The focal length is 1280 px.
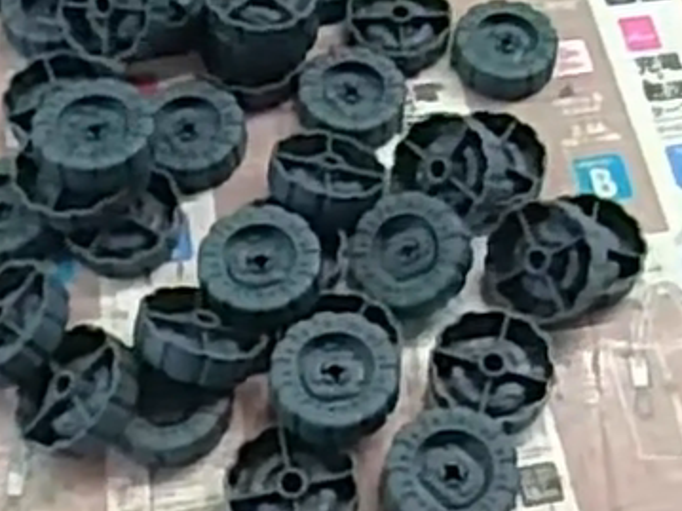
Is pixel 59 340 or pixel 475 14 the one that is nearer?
pixel 59 340

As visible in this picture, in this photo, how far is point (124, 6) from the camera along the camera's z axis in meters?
0.45

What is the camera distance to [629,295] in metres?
0.43

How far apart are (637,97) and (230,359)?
0.19 meters

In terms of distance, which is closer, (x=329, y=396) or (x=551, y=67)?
(x=329, y=396)

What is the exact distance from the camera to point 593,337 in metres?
0.42

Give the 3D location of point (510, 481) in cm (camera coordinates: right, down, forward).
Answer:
(4.9, 6.5, 37.0)

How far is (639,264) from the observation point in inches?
16.68

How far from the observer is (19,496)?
39.6 centimetres

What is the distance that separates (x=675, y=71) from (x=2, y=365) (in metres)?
0.26

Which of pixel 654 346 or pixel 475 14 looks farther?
pixel 475 14

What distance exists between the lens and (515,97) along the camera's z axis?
465mm

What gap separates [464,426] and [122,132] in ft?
0.48

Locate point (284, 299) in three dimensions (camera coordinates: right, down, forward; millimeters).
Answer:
(-17, 13, 400)

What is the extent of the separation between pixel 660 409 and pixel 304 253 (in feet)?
0.40

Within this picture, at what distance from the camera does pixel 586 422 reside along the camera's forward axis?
0.40m

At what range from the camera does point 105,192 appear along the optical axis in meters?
0.41

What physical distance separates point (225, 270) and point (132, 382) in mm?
45

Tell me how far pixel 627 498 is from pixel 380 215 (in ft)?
0.39

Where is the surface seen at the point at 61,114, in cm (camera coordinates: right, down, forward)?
(-9.0, -4.5, 41.9)

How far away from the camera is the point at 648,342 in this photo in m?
0.42
